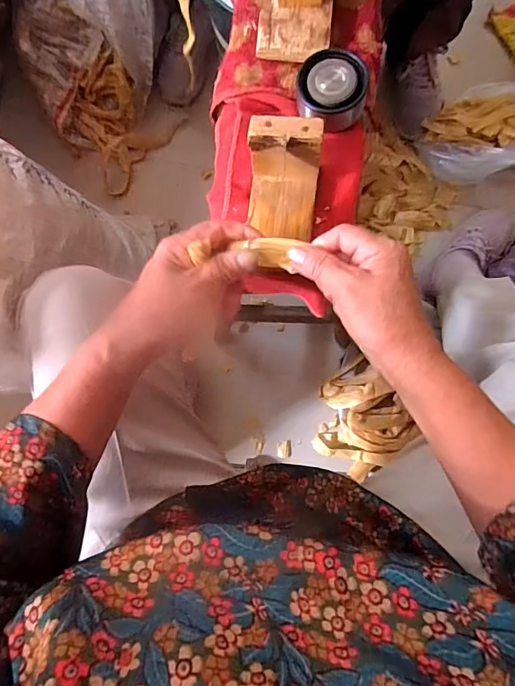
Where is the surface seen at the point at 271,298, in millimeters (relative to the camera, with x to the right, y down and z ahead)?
(27, -84, 834)

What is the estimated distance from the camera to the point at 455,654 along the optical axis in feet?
0.684

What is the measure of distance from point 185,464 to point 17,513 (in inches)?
7.34

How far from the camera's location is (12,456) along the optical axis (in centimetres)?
28.5

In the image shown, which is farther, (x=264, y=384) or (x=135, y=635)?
(x=264, y=384)

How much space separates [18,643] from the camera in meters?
0.210

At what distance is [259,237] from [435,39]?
0.721m

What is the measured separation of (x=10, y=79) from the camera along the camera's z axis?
0.978m

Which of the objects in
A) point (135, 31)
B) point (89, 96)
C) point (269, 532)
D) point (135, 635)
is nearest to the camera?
point (135, 635)

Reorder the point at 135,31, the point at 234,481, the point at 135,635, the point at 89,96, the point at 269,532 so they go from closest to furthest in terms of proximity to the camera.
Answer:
the point at 135,635 → the point at 269,532 → the point at 234,481 → the point at 135,31 → the point at 89,96

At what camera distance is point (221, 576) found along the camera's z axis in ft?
0.769

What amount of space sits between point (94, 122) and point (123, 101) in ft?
0.272

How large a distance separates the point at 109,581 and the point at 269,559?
84 millimetres

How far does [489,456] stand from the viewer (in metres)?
0.280

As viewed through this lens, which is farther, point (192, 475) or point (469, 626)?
point (192, 475)

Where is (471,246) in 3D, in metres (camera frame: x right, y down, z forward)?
(0.361, -0.163, 0.741)

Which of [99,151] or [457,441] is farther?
[99,151]

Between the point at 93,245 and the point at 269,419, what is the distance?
42.9cm

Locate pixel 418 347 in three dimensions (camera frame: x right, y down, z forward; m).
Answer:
(0.106, 0.003, 0.288)

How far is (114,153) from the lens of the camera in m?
0.876

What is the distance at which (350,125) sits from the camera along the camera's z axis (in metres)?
0.422

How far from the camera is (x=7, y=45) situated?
3.056ft

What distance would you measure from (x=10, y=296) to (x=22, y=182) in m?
0.139
